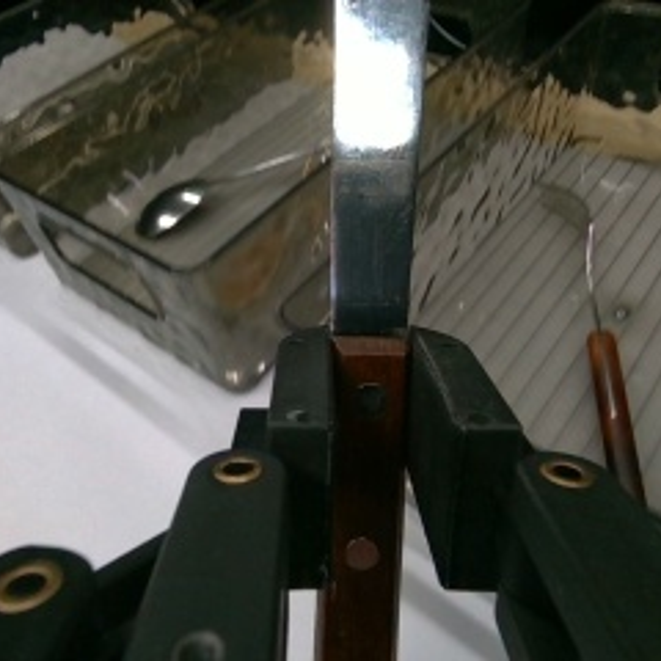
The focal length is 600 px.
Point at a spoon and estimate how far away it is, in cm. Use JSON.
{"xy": [177, 202], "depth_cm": 35.5}
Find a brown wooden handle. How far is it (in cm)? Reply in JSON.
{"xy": [623, 461], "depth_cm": 20.8}
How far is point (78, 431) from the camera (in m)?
0.266
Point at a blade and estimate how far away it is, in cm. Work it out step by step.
Location: (378, 84)
Edge pixels: (334, 166), (414, 169)
Size in pixels = √((414 − 334)² + (169 − 166)²) = 80 px
Actual size ≈ 1.2 cm
Depth = focal length × actual size ÷ size in pixels = 600 × 1.2 ÷ 80 = 9.0 cm
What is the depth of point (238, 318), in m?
0.238
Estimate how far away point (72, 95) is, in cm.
33.5
